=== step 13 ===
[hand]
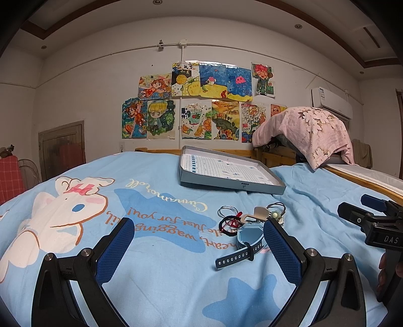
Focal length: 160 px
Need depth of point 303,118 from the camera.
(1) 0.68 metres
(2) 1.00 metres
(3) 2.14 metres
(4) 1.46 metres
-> 1
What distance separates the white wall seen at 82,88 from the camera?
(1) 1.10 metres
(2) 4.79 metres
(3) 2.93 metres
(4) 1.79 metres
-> 1
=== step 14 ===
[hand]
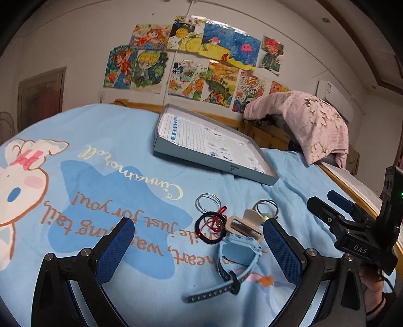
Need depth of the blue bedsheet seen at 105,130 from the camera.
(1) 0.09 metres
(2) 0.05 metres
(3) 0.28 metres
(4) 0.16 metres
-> 3
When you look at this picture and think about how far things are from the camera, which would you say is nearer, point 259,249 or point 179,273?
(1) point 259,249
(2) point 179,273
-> 2
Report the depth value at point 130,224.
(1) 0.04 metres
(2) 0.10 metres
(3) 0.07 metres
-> 2
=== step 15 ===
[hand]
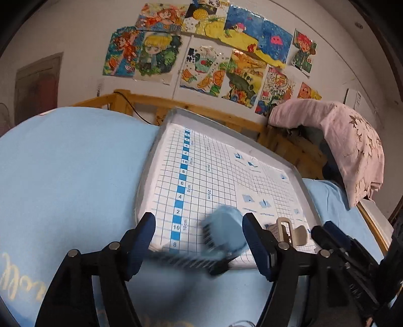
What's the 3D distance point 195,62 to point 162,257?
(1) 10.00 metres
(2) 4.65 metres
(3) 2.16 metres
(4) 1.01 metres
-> 4
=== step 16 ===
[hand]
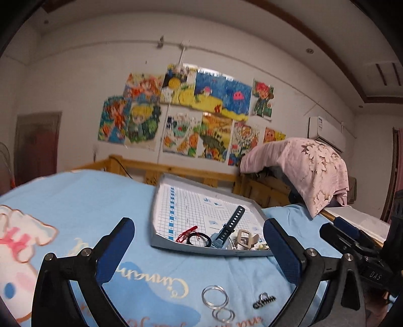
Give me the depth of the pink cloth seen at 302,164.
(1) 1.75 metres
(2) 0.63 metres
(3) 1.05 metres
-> 2
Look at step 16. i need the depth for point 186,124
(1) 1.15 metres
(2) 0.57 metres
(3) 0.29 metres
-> 1
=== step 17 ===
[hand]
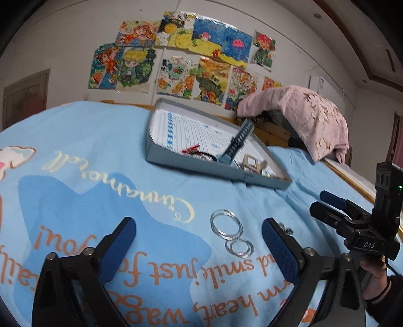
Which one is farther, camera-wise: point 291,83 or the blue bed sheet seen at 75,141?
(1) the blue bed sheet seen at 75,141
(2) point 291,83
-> 2
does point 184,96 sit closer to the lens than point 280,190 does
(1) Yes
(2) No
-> 2
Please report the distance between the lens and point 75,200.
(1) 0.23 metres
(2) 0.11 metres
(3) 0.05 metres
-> 2
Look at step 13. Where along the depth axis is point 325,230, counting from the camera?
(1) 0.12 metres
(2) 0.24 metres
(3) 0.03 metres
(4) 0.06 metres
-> 2
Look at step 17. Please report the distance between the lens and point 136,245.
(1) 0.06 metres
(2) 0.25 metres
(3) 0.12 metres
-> 3
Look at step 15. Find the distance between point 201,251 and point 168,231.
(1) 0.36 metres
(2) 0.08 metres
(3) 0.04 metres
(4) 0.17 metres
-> 3
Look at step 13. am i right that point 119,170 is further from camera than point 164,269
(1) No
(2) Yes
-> 2
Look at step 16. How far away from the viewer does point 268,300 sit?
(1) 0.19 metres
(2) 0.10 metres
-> 1
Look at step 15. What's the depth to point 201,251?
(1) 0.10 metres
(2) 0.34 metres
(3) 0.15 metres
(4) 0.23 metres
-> 3
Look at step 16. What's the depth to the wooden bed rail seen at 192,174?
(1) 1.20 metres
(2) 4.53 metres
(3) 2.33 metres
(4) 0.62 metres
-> 1
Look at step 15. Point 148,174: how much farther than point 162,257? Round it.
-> 0.03 metres
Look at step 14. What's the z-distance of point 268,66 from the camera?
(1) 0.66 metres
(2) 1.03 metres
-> 2
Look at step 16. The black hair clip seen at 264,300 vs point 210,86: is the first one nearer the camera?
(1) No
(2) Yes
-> 2
